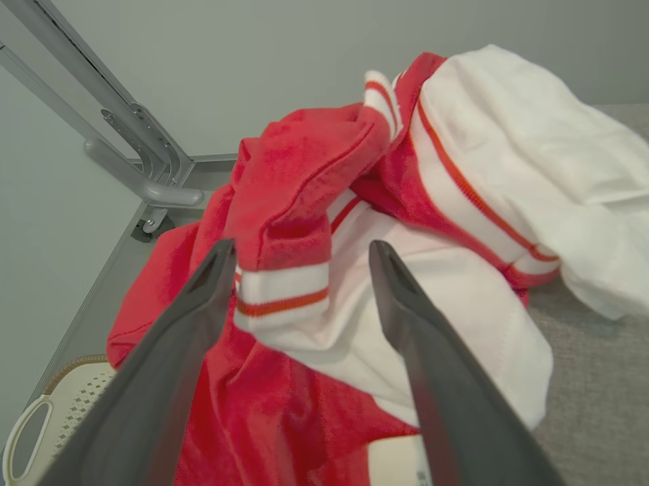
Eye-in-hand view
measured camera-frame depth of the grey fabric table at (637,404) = 0.11 m.
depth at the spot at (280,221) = 0.09 m.
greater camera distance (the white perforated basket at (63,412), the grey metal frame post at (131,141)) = The grey metal frame post.
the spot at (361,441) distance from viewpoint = 0.11 m.
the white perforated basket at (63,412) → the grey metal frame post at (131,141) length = 0.52 m.
